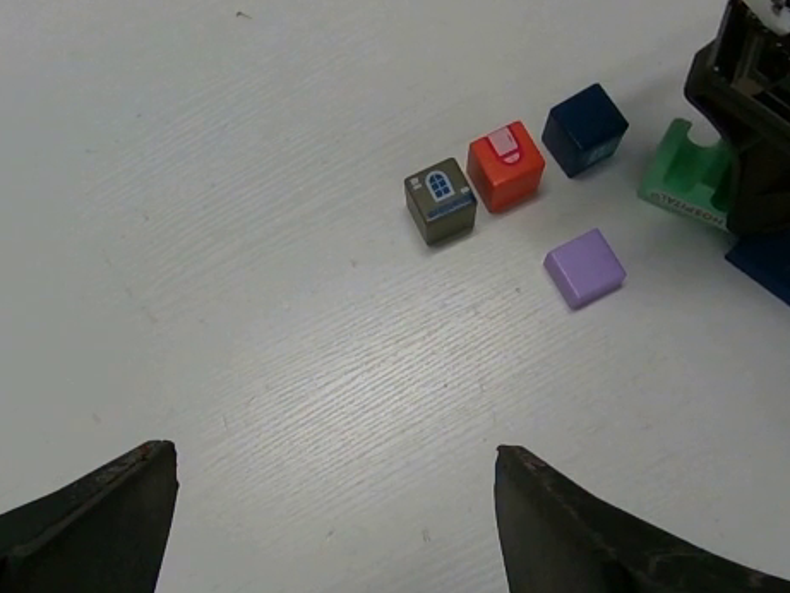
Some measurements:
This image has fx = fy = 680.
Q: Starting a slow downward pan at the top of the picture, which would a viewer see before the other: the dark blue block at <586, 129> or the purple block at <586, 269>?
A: the dark blue block
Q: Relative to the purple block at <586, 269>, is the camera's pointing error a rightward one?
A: no
